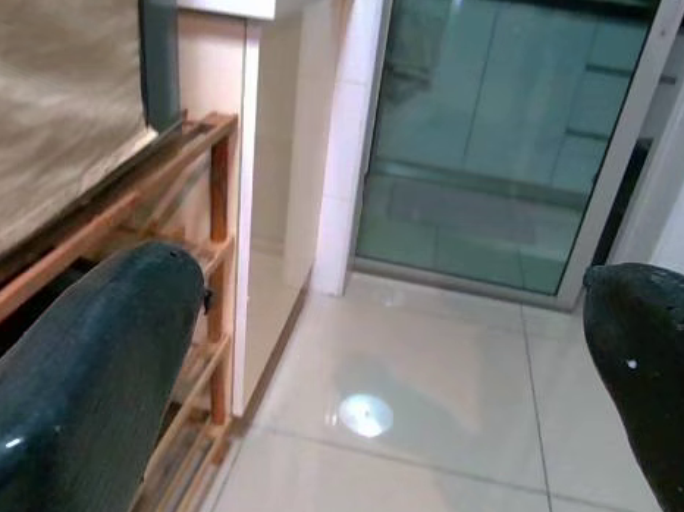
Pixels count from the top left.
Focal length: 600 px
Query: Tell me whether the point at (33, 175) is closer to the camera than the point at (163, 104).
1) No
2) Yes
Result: 2)
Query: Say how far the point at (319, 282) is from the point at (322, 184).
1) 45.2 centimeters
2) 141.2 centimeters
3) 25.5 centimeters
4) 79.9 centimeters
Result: 3)
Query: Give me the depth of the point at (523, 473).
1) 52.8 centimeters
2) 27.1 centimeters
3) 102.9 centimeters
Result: 3)
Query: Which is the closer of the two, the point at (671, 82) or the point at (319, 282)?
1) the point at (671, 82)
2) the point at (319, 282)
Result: 1)
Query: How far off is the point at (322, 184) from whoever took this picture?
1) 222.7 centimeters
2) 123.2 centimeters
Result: 2)
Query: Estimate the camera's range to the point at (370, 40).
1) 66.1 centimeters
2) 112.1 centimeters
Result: 2)
